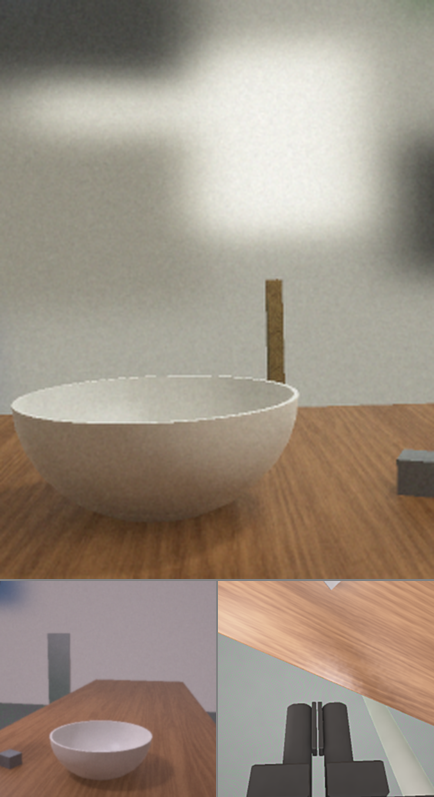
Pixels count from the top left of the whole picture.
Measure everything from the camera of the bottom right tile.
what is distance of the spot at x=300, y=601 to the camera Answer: 30.5cm.
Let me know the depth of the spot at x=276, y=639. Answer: 32.6cm.
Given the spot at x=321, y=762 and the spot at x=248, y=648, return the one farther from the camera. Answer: The spot at x=321, y=762.
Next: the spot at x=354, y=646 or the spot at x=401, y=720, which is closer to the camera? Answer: The spot at x=354, y=646.
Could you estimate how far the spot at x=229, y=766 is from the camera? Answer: 150.5cm.
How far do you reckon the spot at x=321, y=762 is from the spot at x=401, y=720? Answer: 58.5cm.
